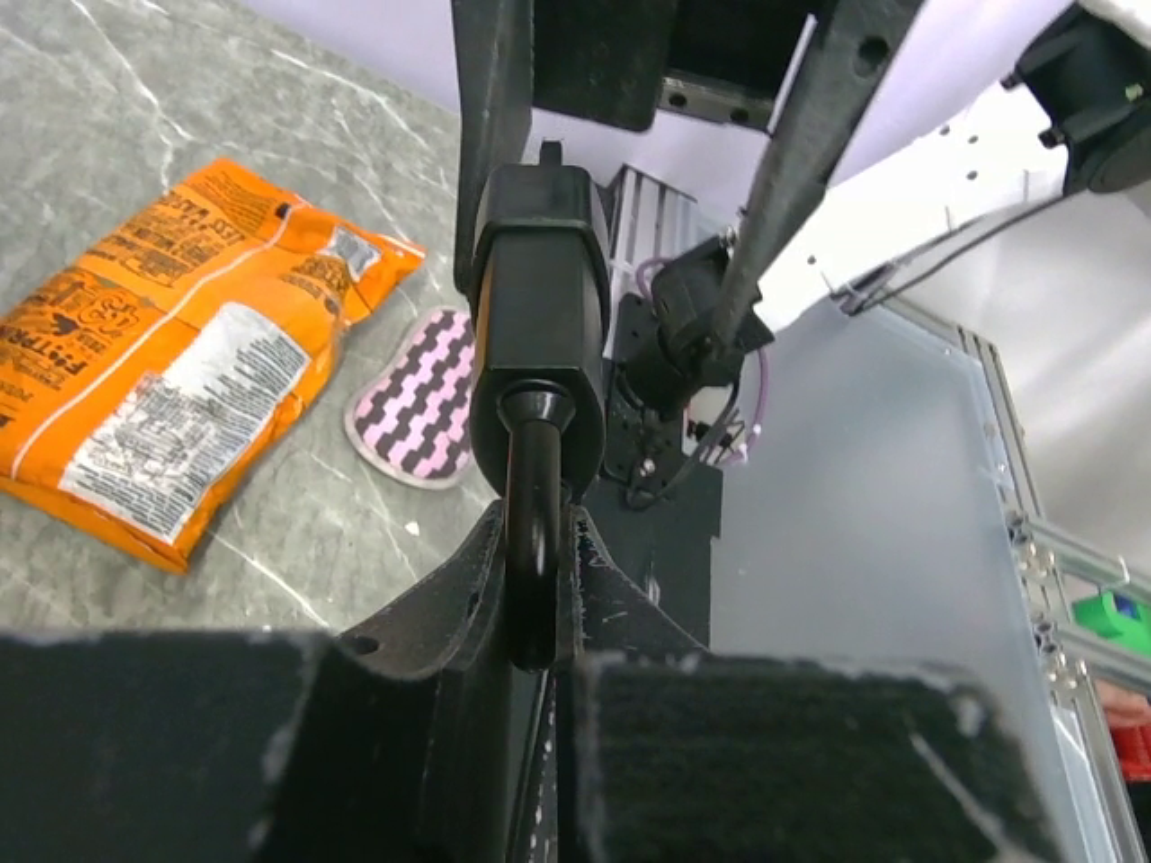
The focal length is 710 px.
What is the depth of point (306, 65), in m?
0.620
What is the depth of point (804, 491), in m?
0.640
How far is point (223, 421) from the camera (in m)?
0.406
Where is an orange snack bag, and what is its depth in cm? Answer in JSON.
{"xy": [166, 358], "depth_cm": 40.3}
